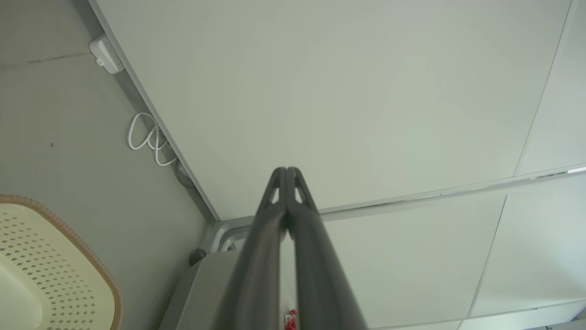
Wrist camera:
Looking through the camera, point x=427, y=113 is about 0.68 m away.
The camera sees point x=380, y=257 at a depth of 1.01 m.
The distance from point x=427, y=113 to point x=380, y=257 is 0.68 m.
The camera is separated from point x=381, y=149 by 0.74 m.
